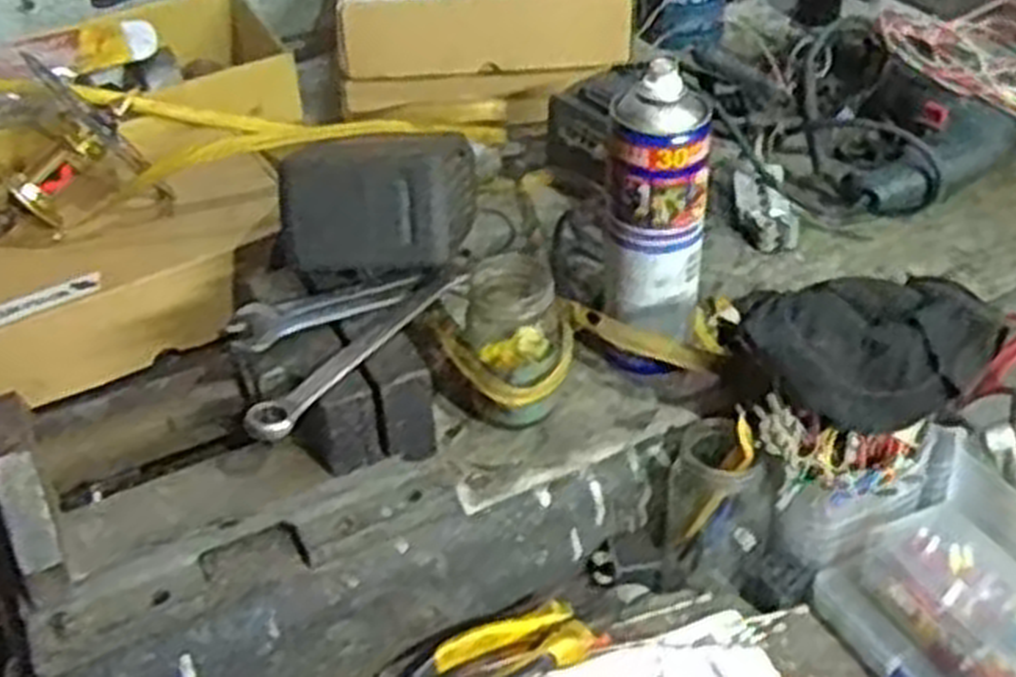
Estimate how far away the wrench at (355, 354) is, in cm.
66.2
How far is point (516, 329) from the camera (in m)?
0.697
